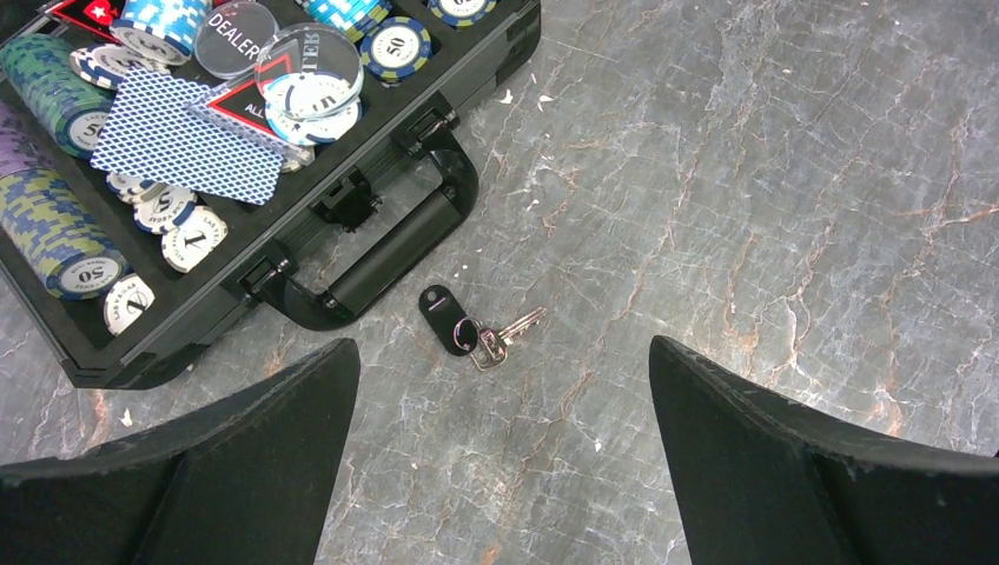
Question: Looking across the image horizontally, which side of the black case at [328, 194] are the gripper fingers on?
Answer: right

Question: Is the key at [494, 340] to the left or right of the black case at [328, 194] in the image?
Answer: right

